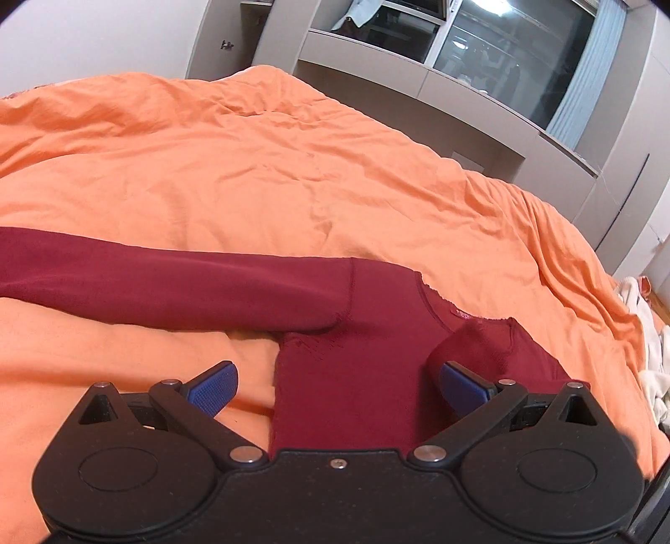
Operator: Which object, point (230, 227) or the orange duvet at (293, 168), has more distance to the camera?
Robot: The orange duvet at (293, 168).
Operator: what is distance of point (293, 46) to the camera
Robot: 52.8 inches.
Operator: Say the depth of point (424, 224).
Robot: 25.0 inches.
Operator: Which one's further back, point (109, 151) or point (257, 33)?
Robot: Point (257, 33).
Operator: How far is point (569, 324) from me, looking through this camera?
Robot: 20.9 inches.
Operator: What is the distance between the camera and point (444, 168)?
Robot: 31.3 inches.
